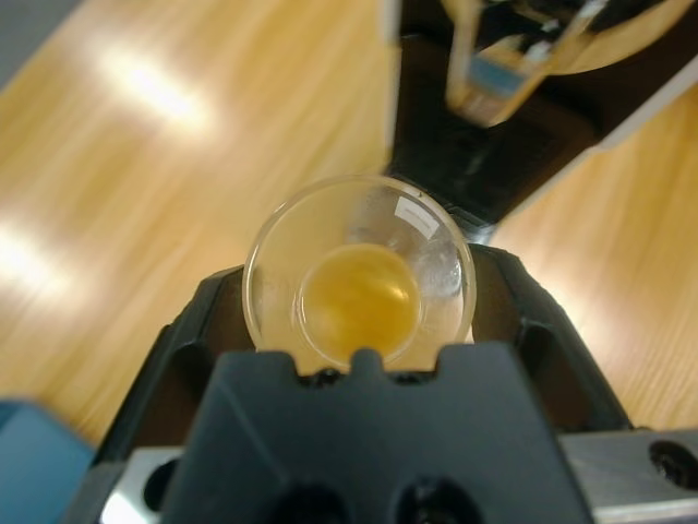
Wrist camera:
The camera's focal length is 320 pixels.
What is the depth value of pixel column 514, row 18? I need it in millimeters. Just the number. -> 74
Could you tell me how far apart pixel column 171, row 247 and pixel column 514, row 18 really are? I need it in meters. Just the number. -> 0.240
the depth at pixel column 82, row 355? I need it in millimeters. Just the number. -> 223
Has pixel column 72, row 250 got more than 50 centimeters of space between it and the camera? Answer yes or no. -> No
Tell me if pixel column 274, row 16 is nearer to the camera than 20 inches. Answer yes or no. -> Yes
